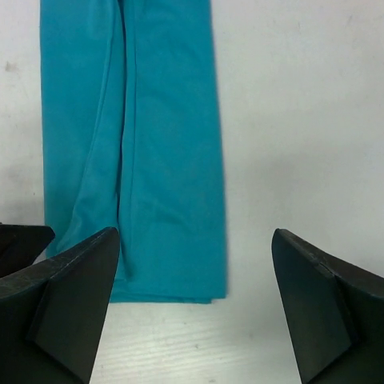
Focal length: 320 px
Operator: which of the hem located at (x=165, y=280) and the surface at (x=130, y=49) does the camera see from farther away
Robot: My answer is the surface at (x=130, y=49).
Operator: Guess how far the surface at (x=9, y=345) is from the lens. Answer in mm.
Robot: 66 millimeters from the camera.
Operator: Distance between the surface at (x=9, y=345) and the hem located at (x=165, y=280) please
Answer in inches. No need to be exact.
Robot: approx 10 inches
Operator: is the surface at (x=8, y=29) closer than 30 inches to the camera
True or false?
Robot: True.
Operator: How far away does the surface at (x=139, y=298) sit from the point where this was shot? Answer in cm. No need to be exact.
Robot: Somewhere near 31 centimeters.
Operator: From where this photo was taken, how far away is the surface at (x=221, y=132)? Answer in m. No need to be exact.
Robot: The surface at (x=221, y=132) sits about 0.34 meters away.
